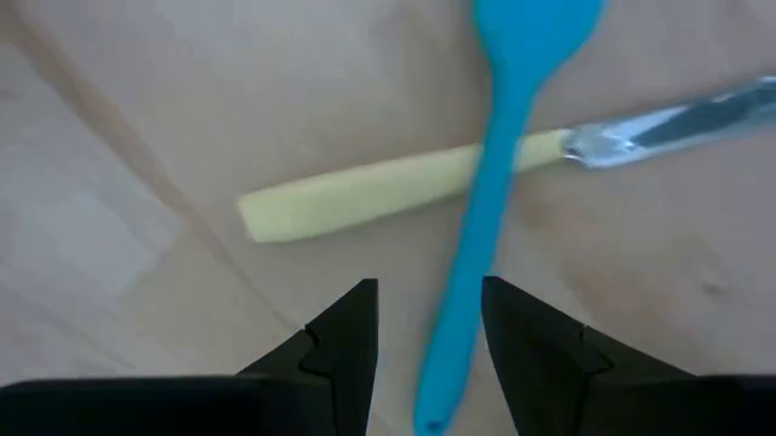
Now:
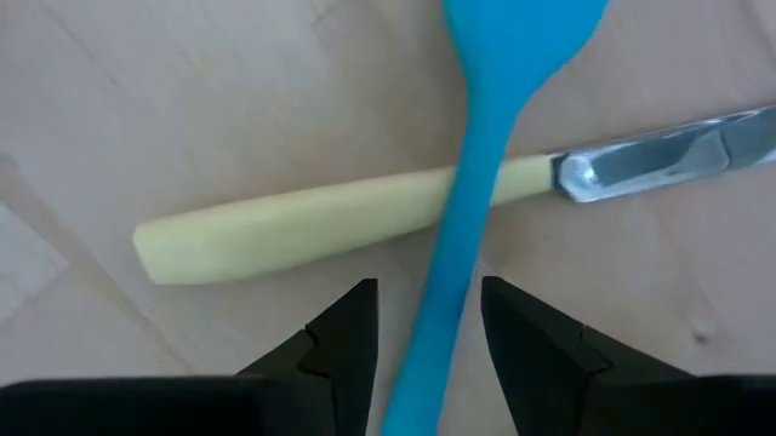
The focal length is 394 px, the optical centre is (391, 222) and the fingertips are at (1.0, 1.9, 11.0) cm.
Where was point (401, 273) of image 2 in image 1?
[444, 232]
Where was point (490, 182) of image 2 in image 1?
[511, 156]
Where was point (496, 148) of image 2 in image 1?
[516, 127]
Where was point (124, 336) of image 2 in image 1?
[228, 287]
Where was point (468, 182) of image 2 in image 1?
[493, 156]
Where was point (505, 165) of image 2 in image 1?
[524, 140]
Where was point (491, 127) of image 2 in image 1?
[511, 107]
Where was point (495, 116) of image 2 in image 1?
[514, 98]
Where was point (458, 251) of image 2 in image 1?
[486, 217]
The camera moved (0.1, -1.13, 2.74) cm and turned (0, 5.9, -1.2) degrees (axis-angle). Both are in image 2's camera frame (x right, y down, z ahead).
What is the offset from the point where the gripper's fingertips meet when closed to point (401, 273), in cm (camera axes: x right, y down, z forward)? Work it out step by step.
Same point in image 1: (444, 232)
Lens distortion: small
Without the rotation = (444, 232) rotated by (0, -5.9, 1.2) degrees = (403, 233)
Parallax in y = 233 − 273 = -40 px
Pixels from centre = 233 − 222 = 11 px
Depth = (focal length × move down − pixels from centre × move ahead) ÷ parallax = (394 × (-1.13) − 11 × 2.74) ÷ (-40) = (-445.22 − 30.14) ÷ (-40) = -475.36 ÷ (-40) = 11.9 cm
Right of the camera = (x − centre x) × depth ÷ focal length = (401 − 391) × 11.9 ÷ 394 = 0.3 cm
Down from the camera = (y − centre y) × depth ÷ focal length = (273 − 222) × 11.9 ÷ 394 = 1.5 cm
From the fingertips = (right, down, depth) − fingertips = (0.3, 1.5, 11.9) − (1.0, 1.9, 11.0) = (-0.7, -0.4, 0.9) cm
Is that point where the fingertips would close? maybe
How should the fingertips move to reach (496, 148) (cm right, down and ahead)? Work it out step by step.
Same point in image 1: (516, 127)
Lens distortion: small
Without the rotation = (516, 127) rotated by (0, -5.9, 1.2) degrees = (474, 132)
Parallax in x = 474 − 496 = -22 px
Pixels from centre = 474 − 391 = 83 px
Depth = (focal length × move right − pixels from centre × move ahead) ÷ parallax = (394 × 0.1 − 83 × 2.74) ÷ (-22) = (39.4 − 227.42) ÷ (-22) = -188.02 ÷ (-22) = 8.5 cm
Right of the camera = (x − centre x) × depth ÷ focal length = (496 − 391) × 8.5 ÷ 394 = 2.3 cm
Down from the camera = (y − centre y) × depth ÷ focal length = (148 − 222) × 8.5 ÷ 394 = -1.6 cm
From the fingertips = (right, down, depth) − fingertips = (2.3, -1.6, 8.5) − (1.0, 1.9, 11.0) = (1.3, -3.5, -2.5) cm
Is that point where the fingertips would close? no
